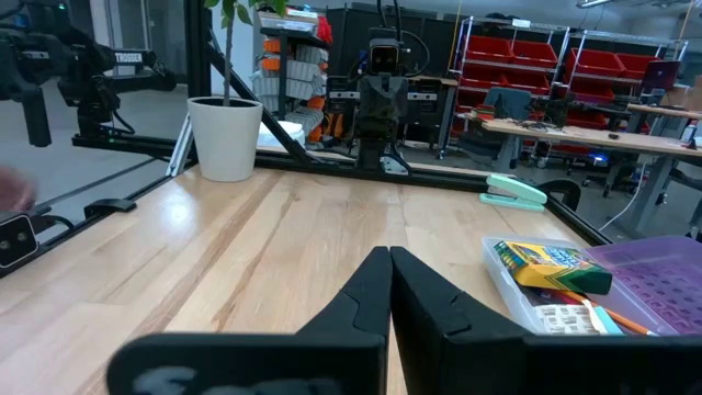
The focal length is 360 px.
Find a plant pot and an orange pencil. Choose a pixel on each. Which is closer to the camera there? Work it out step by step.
Plant pot: pixel (225, 125), depth ≈ 60.2 cm
Orange pencil: pixel (618, 317), depth ≈ 35.0 cm
Depths: 35.0 < 60.2
Answer: orange pencil
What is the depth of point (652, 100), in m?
3.607
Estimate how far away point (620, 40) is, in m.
4.022
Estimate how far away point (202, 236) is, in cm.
46.0
